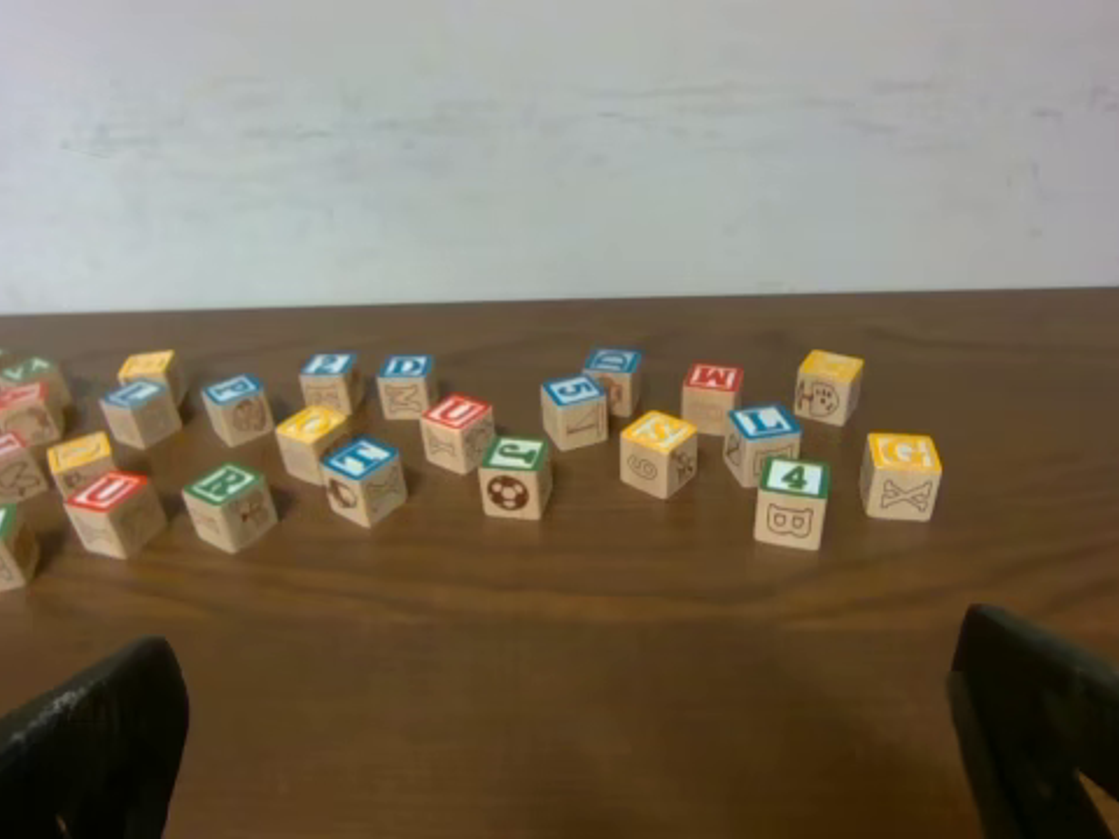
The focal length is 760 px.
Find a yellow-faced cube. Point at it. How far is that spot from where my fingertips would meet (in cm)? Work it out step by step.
Where the fingertips would meet: pixel (547, 693), depth: about 9.5 cm
Yellow-faced cube: pixel (828, 381), depth: about 43.0 cm
Forward = object depth - fingertip depth = 43.0 - 9.5 = 33.5 cm
Right of the fingertips: about 15.9 cm
Down from the fingertips: about -5.4 cm
Total distance = sqrt(forward^2 + right^2 + down^2) = sqrt(33.5^2 + 15.9^2 + (-5.4)^2) = 37.5 cm
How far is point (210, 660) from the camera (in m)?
0.32
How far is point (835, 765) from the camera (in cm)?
26.0
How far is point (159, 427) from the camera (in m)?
0.47
